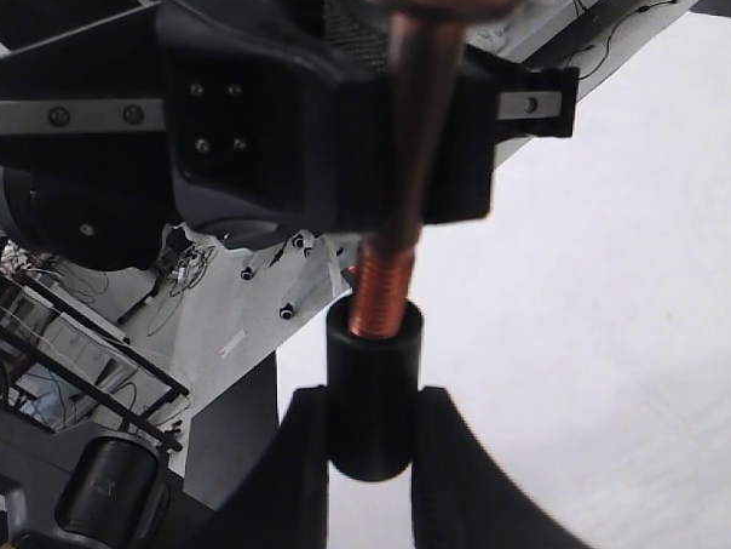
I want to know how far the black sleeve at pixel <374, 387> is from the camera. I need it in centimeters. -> 10.3 cm.
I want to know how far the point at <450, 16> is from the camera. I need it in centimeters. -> 7.1 cm.
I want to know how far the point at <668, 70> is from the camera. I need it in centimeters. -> 58.0 cm.
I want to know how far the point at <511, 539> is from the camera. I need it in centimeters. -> 7.0 cm.
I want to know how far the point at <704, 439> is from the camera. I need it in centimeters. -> 33.2 cm.
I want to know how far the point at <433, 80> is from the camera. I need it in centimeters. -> 7.6 cm.
